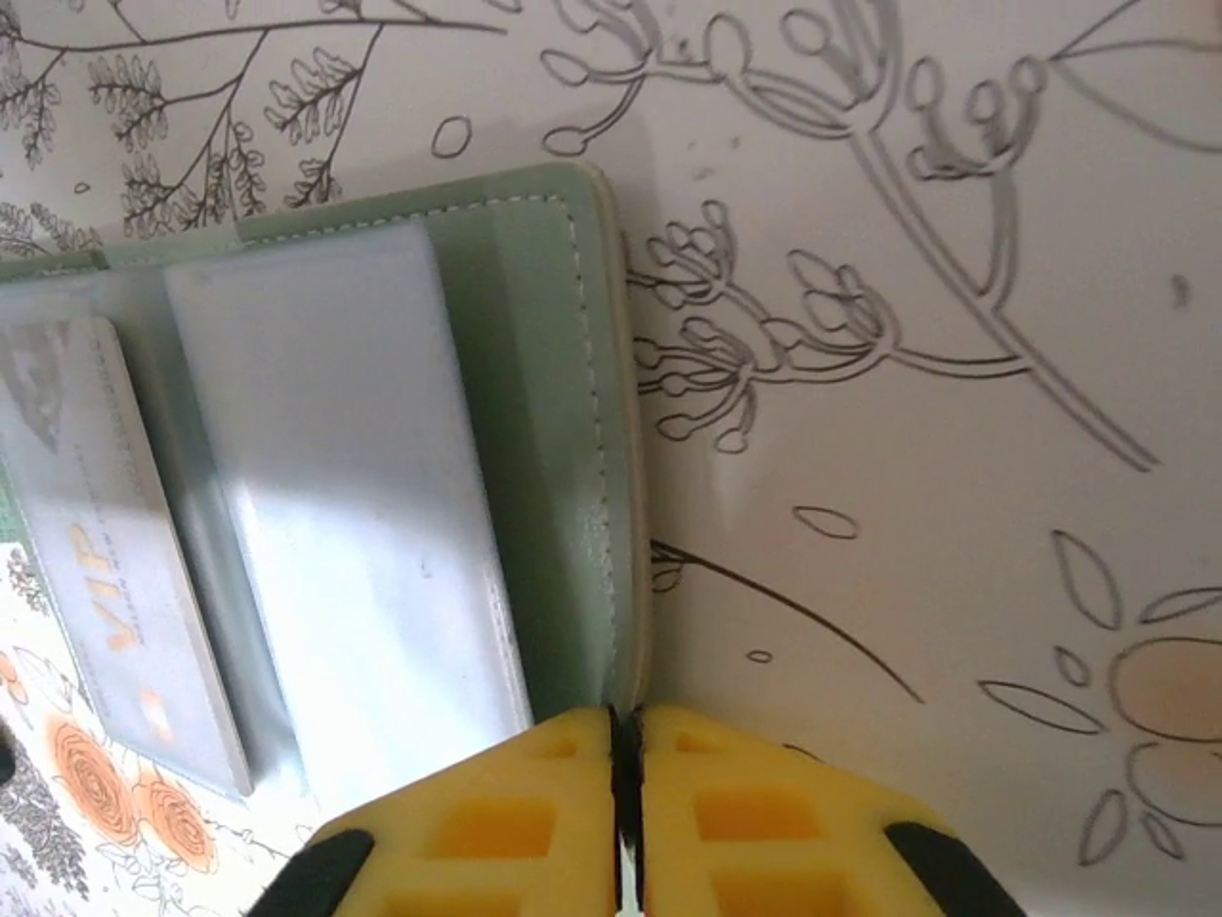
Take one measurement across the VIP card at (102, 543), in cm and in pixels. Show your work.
Actual span ≈ 8.7 cm
Endpoints: (30, 306), (171, 769)
Span in pixels = sqrt((171 - 30)^2 + (769 - 306)^2) = 484 px
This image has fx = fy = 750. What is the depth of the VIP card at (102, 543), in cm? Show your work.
Distance from the camera = focal length * actual span / span in pixels = 750 * 8.7 / 484 = 13.5 cm
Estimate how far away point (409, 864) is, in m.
0.058
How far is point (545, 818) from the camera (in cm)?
6.9
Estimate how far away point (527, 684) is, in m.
0.100
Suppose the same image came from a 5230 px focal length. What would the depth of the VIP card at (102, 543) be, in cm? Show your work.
Distance from the camera = focal length * actual span / span in pixels = 5230 * 8.7 / 484 = 94.0 cm
